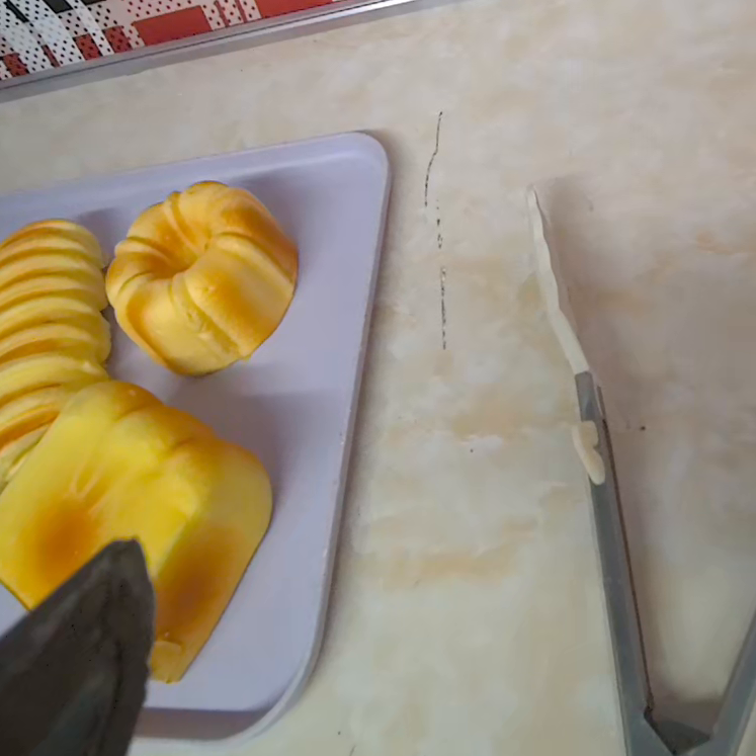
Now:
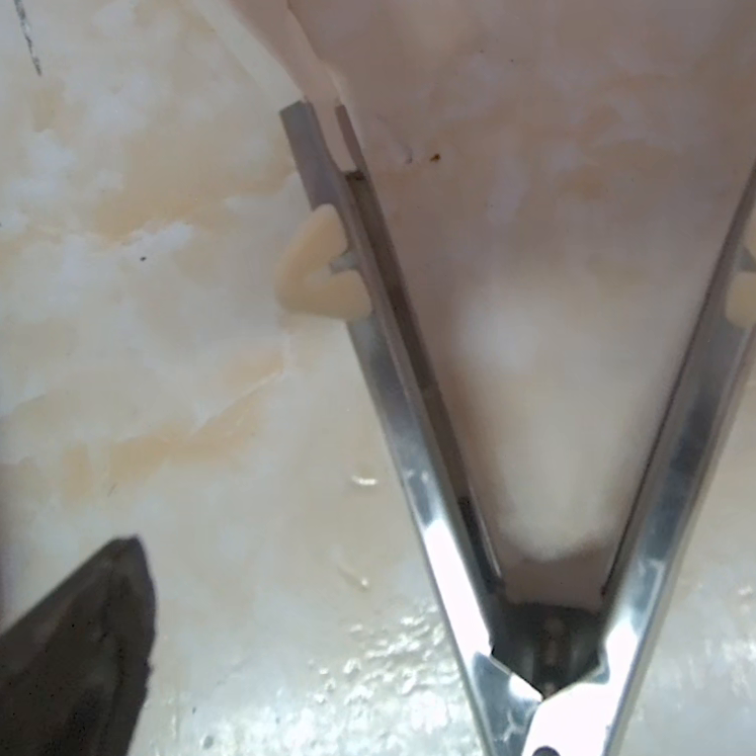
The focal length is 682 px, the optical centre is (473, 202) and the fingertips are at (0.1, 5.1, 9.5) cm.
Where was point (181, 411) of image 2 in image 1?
[469, 543]
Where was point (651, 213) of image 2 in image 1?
out of view
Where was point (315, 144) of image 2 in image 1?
[590, 393]
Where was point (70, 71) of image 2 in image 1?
[459, 350]
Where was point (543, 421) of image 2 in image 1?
[689, 601]
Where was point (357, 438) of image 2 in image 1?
[571, 583]
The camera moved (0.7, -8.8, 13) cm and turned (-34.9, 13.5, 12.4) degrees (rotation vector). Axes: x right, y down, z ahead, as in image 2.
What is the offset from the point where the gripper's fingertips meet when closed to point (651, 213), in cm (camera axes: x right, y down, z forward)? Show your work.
In image 1: out of view, so can't triangulate
Depth by eye ≈ 14.2 cm
Right of the camera = (x - centre x) * depth / focal length = (651 - 473) * 14.2 / 682 = 3.7 cm
Down from the camera = (y - centre y) * depth / focal length = (213 - 202) * 14.2 / 682 = 0.2 cm
Offset = (right, down, depth) - fingertips = (3.7, 0.2, 14.2) - (0.1, 5.1, 9.5) = (3.6, -4.9, 4.7) cm
If I closed now, would that point be between the fingertips? no
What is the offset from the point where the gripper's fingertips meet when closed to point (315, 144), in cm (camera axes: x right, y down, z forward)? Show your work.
In image 1: (590, 393)
Lens distortion: small, but non-square pixels can throw off triangulation
Depth by eye ≈ 12.6 cm
Right of the camera = (x - centre x) * depth / focal length = (315 - 473) * 12.6 / 682 = -2.9 cm
Down from the camera = (y - centre y) * depth / focal length = (144 - 202) * 12.6 / 682 = -1.1 cm
Offset = (right, down, depth) - fingertips = (-2.9, -1.1, 12.6) - (0.1, 5.1, 9.5) = (-3.0, -6.2, 3.1) cm
If I closed now, would that point be between the fingertips? no
